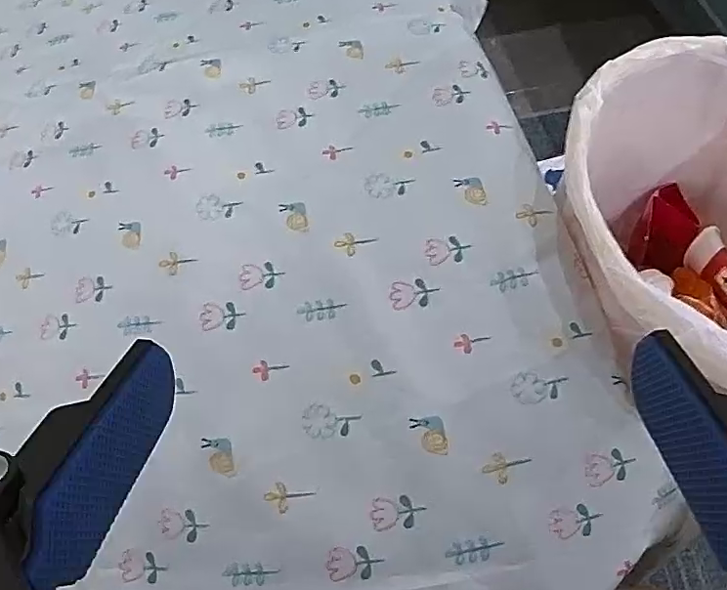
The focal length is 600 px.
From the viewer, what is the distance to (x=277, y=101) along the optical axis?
1.167 feet

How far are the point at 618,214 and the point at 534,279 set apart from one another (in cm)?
20.8

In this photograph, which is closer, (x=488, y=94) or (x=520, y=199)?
(x=520, y=199)

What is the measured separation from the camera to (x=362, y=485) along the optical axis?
258 mm

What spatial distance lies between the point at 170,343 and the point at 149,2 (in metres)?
0.290

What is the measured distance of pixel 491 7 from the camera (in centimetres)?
99.1

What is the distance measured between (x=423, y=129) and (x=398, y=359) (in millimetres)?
140

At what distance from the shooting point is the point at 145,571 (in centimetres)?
24.4

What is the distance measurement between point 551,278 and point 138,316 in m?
0.211

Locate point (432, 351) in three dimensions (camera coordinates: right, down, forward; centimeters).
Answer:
(3.2, 2.7, 28.2)

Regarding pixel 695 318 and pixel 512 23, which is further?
pixel 512 23

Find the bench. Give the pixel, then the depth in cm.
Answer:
(201, 218), 32.3 cm

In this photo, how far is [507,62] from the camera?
93.4cm

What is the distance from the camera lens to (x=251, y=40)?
1.252 ft

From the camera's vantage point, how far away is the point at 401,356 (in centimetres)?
28.2

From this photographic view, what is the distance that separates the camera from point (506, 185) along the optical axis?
1.037 ft

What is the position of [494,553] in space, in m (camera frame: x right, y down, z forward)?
(0.054, 0.114, 0.240)

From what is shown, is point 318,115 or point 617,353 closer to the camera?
point 617,353
